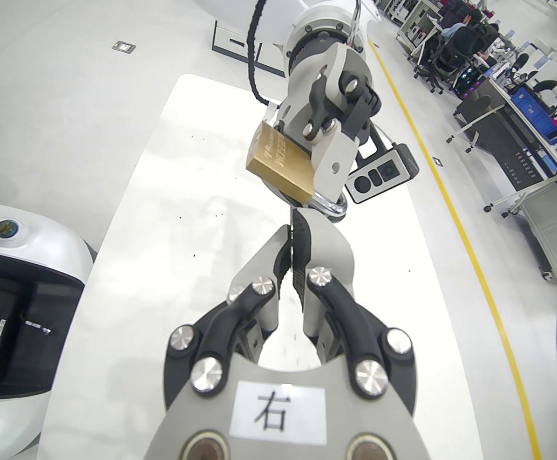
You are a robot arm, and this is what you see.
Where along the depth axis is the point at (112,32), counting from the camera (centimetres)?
Approximately 165.0 centimetres
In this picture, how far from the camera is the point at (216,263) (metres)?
Approximately 0.332 metres
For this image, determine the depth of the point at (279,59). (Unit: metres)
Approximately 2.027 metres
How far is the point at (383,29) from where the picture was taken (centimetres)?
Approximately 431.4 centimetres
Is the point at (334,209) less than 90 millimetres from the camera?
No
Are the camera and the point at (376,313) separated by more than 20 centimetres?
Yes
